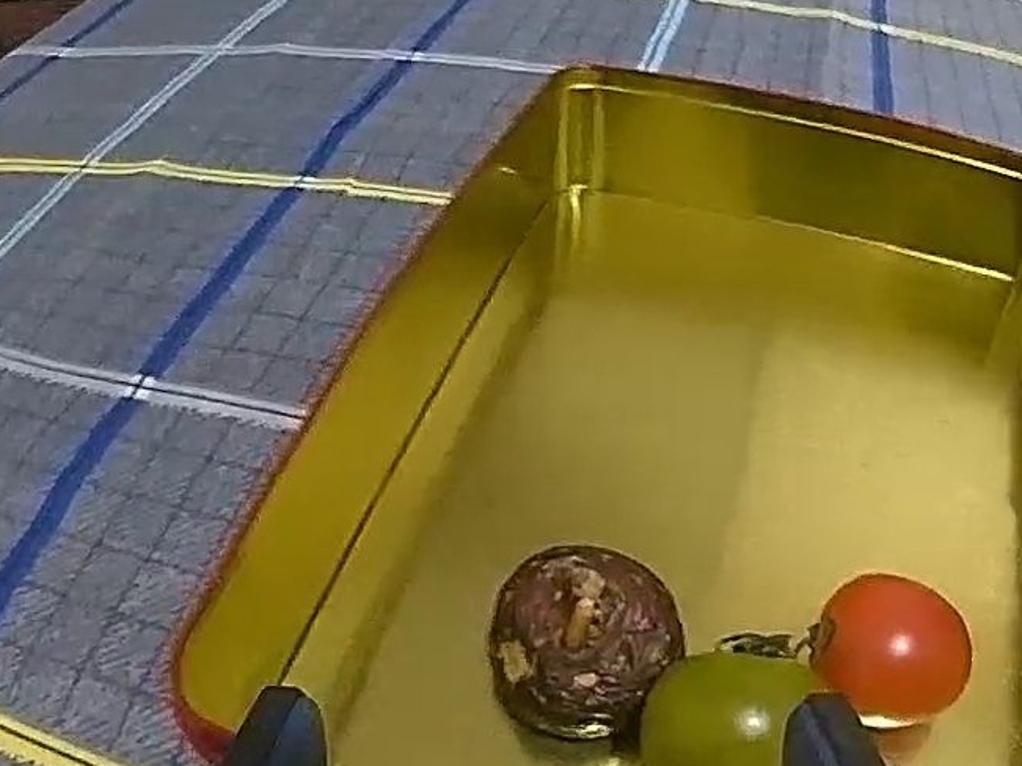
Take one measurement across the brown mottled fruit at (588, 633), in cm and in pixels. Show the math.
Physical size ≈ 3.9 cm
Opposite edges: (563, 740), (608, 549)
Apparent size = √((608 - 563)² + (740 - 549)²) = 196 px
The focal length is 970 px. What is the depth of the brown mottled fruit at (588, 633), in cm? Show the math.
Depth = focal length · physical size / apparent size = 970 · 3.9 / 196 = 19.3 cm
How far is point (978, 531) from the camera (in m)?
0.228
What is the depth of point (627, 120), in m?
0.295
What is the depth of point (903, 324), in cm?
27.8
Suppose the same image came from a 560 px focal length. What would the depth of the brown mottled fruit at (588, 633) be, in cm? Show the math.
Depth = focal length · physical size / apparent size = 560 · 3.9 / 196 = 11.1 cm
